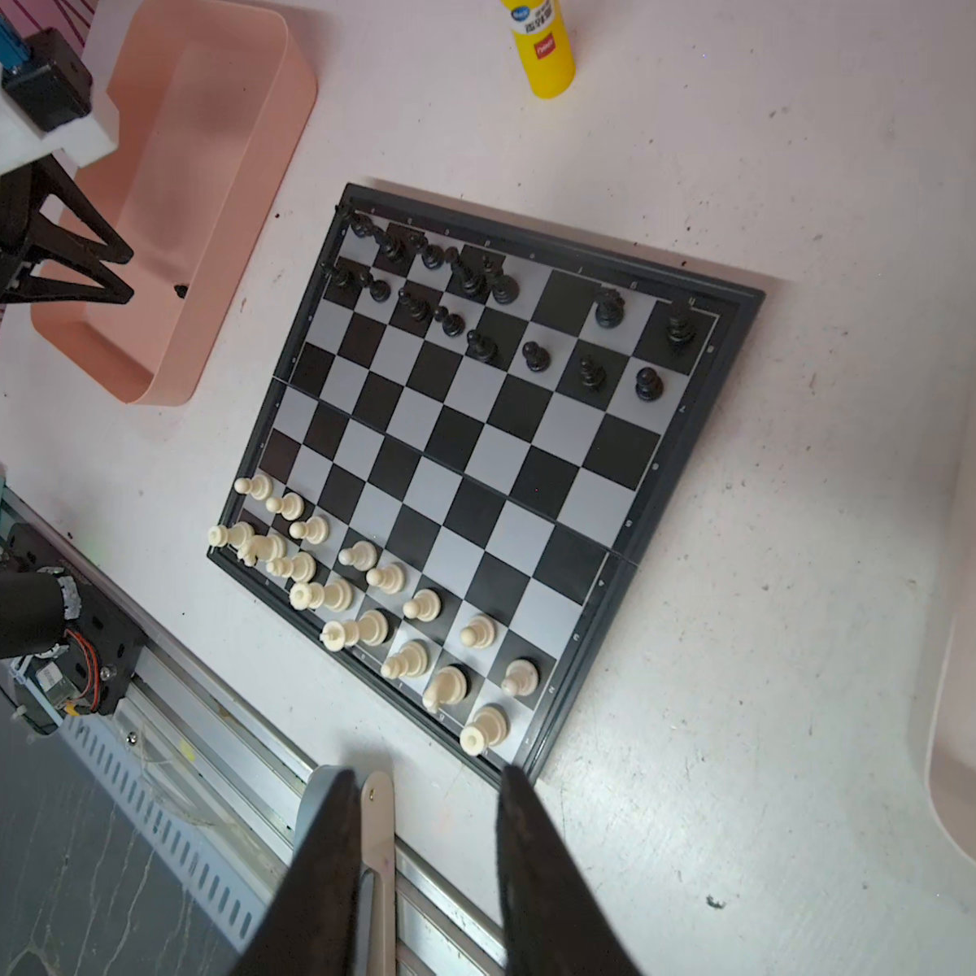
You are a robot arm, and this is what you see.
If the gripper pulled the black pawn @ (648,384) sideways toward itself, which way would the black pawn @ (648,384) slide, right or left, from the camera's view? left
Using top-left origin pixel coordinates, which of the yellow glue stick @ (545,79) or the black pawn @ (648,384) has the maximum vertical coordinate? the black pawn
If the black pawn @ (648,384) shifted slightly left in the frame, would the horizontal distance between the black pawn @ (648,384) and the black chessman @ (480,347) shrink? yes
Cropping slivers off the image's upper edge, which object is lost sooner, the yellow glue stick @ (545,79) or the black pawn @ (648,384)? the yellow glue stick
